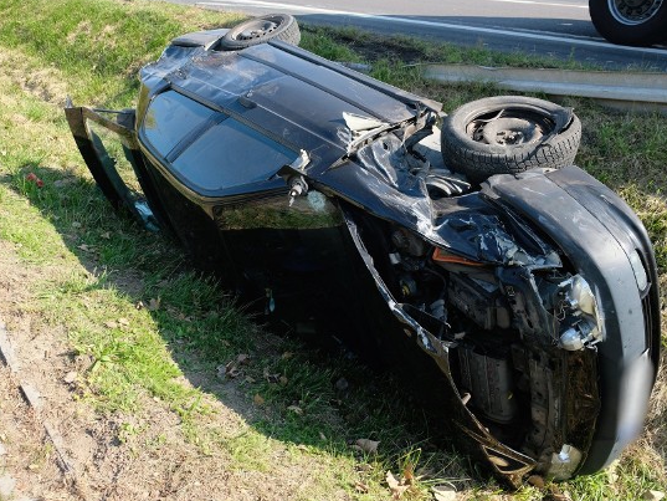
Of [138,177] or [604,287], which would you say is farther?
[138,177]

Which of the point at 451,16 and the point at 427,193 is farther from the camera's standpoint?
the point at 451,16

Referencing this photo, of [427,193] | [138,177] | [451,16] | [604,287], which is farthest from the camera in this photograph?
[451,16]

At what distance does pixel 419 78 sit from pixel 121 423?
462 cm

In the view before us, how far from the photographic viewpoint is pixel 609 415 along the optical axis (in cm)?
337

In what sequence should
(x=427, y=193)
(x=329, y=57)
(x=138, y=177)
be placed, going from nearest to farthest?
1. (x=427, y=193)
2. (x=138, y=177)
3. (x=329, y=57)

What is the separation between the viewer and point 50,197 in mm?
6412

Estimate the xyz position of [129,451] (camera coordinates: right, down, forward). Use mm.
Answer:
(-1047, 1035, 3651)

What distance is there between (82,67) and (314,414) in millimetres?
8113

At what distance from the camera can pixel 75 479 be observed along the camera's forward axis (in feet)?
11.5

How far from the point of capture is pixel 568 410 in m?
3.39

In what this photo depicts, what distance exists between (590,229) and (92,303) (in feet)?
10.6

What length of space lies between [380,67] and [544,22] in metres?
3.40

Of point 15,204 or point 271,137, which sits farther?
point 15,204

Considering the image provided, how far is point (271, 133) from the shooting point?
13.5ft

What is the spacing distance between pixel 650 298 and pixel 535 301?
2.11 ft

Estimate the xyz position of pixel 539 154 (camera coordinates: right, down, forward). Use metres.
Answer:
(1.15, -0.53, 3.92)

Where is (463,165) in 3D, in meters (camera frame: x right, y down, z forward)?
(0.74, -0.48, 4.01)

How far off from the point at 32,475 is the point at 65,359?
829 millimetres

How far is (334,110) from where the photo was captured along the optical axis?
418 centimetres

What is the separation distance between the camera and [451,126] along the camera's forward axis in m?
4.16

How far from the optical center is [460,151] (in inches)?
157

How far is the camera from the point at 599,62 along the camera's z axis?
283 inches
